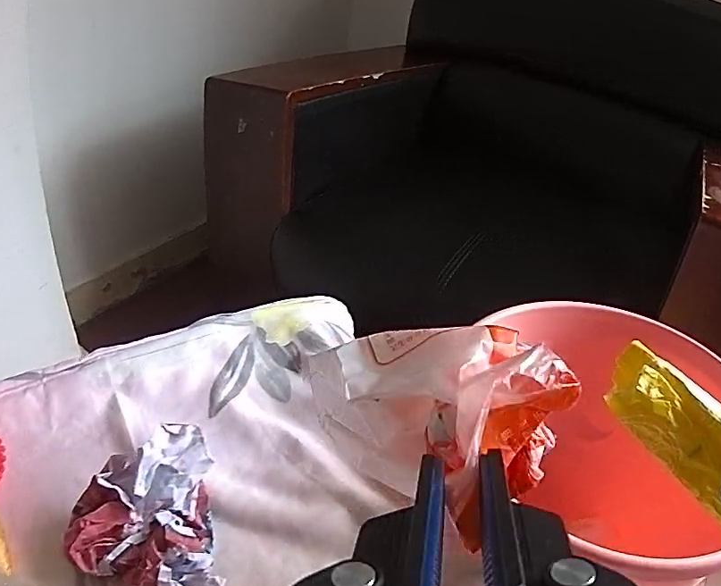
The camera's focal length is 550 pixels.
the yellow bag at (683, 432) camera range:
176 millimetres
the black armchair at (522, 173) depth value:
1022 millimetres
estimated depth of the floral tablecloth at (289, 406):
332 millimetres
